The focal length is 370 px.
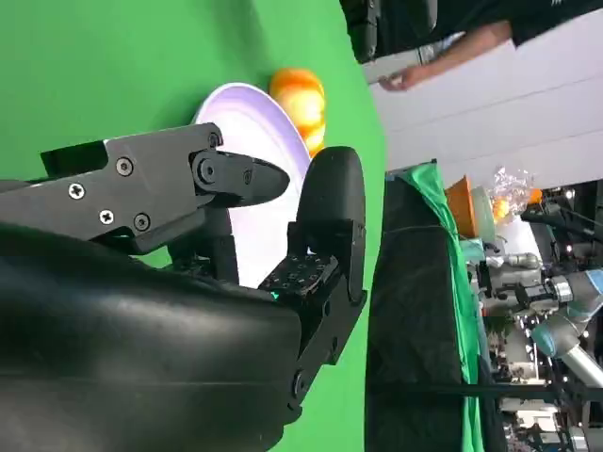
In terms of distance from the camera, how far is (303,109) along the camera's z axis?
38.2 centimetres

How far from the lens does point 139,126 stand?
0.235 metres

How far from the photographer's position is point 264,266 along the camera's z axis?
327 mm

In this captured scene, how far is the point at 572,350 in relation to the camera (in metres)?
1.138

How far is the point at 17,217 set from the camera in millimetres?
61
